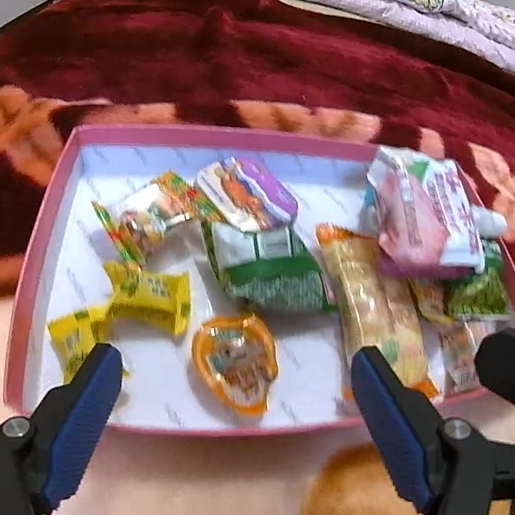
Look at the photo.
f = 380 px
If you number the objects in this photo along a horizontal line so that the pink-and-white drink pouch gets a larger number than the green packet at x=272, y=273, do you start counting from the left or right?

Left

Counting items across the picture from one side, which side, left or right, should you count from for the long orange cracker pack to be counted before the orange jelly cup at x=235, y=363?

Right

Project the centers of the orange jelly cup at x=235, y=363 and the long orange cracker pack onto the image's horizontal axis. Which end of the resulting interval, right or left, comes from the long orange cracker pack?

Right

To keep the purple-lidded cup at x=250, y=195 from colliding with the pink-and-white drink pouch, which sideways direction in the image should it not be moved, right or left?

Right

